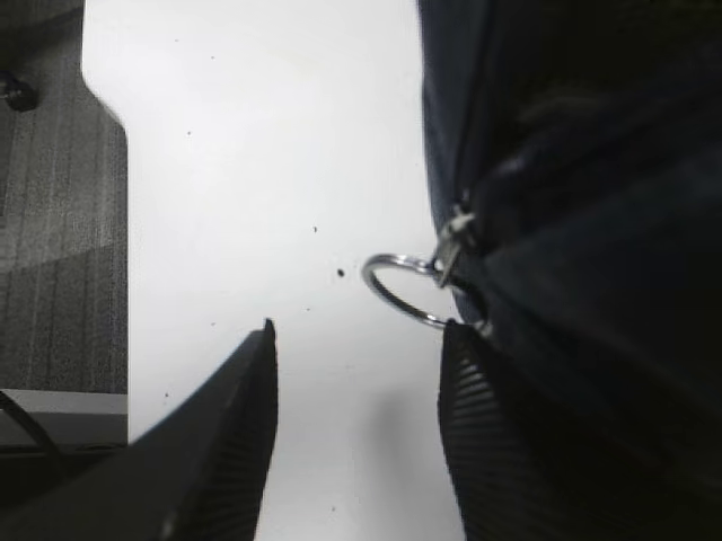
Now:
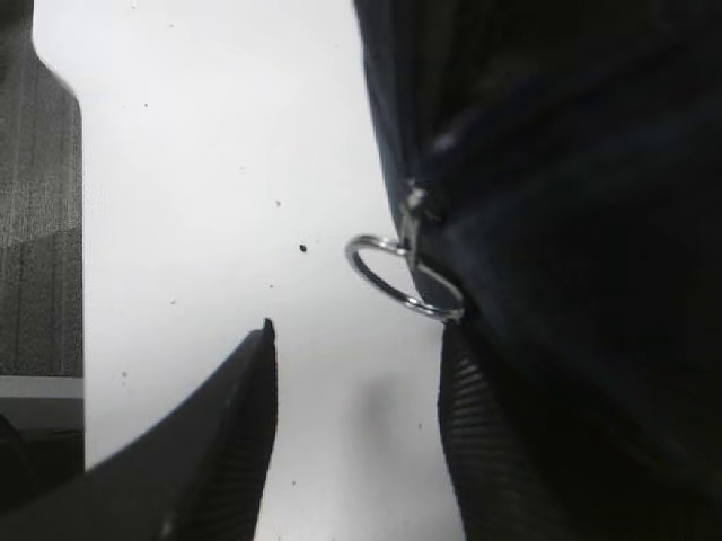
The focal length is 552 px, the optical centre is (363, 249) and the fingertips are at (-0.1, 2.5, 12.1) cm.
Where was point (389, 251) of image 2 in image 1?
[409, 269]
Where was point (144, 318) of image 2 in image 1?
[185, 339]
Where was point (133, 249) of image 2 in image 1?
[173, 270]
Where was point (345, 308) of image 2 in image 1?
[377, 330]
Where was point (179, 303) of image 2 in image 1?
[218, 325]
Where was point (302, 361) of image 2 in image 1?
[325, 379]
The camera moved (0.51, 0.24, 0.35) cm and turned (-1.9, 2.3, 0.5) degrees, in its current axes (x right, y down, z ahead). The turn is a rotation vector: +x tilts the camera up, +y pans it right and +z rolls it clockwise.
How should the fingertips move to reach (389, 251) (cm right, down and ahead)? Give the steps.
In image 1: (409, 269)
Lens distortion: small
Corrected for the turn = (409, 269) rotated by (1.9, -2.3, -0.5) degrees = (387, 250)
Disparity in x = 387 - 389 = -2 px, too small to triangulate
Depth: about 19.7 cm
Right of the camera = (x - centre x) * depth / focal length = (389 - 363) * 19.7 / 552 = 0.9 cm
Down from the camera = (y - centre y) * depth / focal length = (251 - 249) * 19.7 / 552 = 0.1 cm
Offset = (right, down, depth) - fingertips = (0.9, 0.1, 19.7) - (-0.1, 2.5, 12.1) = (1.0, -2.4, 7.6) cm
Would the fingertips close on that exact spot? no
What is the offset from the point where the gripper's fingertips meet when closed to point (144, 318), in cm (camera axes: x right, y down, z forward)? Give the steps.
In image 1: (185, 339)
Lens distortion: small, but there's too little parallax to triangulate reliably
Depth: about 20.7 cm
Right of the camera = (x - centre x) * depth / focal length = (144 - 363) * 20.7 / 552 = -8.2 cm
Down from the camera = (y - centre y) * depth / focal length = (318 - 249) * 20.7 / 552 = 2.6 cm
Offset = (right, down, depth) - fingertips = (-8.2, 2.6, 20.7) - (-0.1, 2.5, 12.1) = (-8.1, 0.1, 8.6) cm
Would the fingertips close on that exact spot? no
